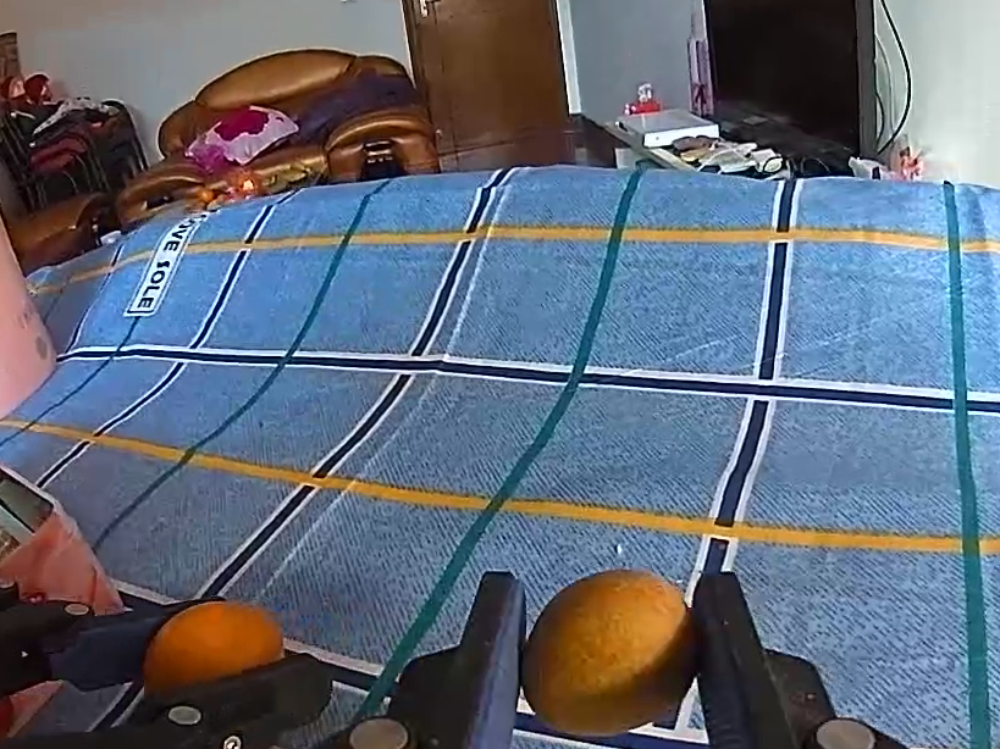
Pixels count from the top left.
> How wide do my fingers need to spread to hold the brownish-yellow round fruit?
1. 0.8 centimeters
2. 2.5 centimeters
3. 1.4 centimeters
2. 2.5 centimeters
> what depth is the brownish-yellow round fruit at
1. 15.0 centimeters
2. 10.3 centimeters
3. 21.7 centimeters
2. 10.3 centimeters
